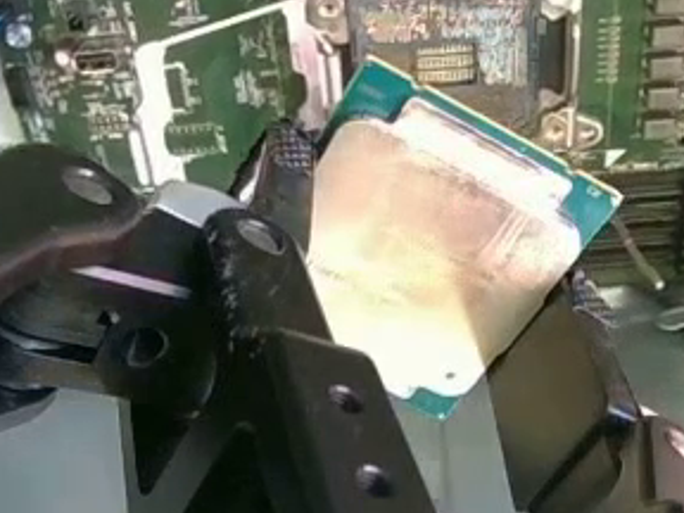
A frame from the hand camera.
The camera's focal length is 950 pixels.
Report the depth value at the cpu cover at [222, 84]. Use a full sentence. In camera coordinates, the cpu cover at [222, 84] has a depth of 12.3 inches.
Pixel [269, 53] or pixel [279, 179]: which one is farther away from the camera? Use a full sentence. Given pixel [269, 53] and pixel [279, 179], the farther one from the lens is pixel [269, 53].
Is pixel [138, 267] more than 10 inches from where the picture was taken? no
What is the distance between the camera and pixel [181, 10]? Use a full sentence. Pixel [181, 10] lies at roughly 11.7 inches from the camera.
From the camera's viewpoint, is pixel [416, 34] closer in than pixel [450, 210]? no
